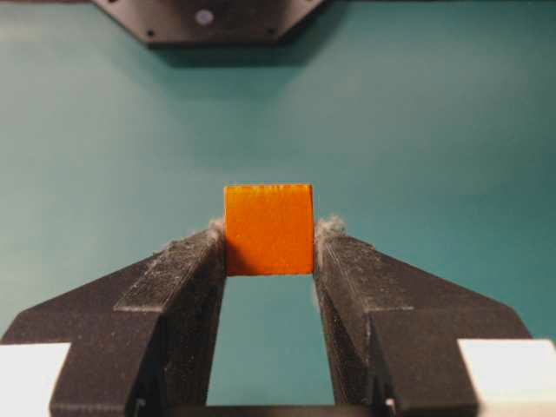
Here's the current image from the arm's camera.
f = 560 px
What's the minimum gripper opening that fits around the block @ <268, 228> (millimeters)?
Answer: 25
